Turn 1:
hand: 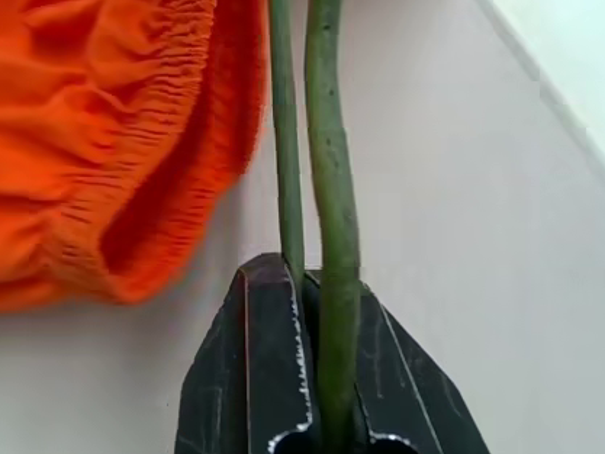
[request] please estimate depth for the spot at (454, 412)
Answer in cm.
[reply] 6.3 centimetres.
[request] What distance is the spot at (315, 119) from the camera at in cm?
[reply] 6.9 centimetres.
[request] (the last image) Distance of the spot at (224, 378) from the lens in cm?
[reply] 6.4 centimetres.
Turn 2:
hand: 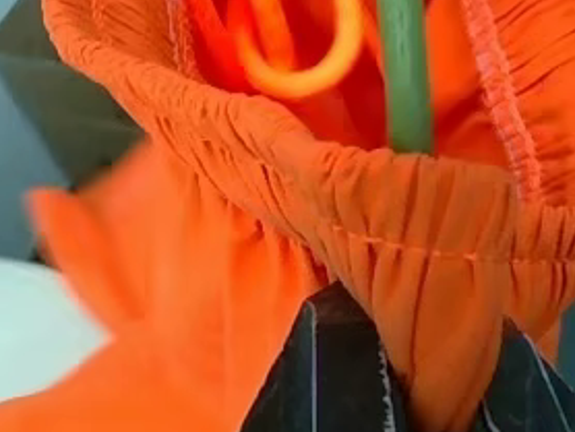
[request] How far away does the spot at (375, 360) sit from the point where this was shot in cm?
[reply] 6.9 centimetres.
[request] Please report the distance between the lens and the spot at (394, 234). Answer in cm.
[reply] 6.8 centimetres.
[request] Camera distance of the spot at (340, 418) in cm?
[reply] 6.5 centimetres.
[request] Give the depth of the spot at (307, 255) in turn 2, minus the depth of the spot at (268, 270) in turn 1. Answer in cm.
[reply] 2.3 centimetres.
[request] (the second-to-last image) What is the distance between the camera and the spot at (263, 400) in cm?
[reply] 6.0 centimetres.
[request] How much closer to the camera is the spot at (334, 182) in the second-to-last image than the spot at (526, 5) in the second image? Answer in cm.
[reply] 6.0 centimetres.
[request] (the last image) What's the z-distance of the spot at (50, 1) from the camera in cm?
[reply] 12.3 centimetres.
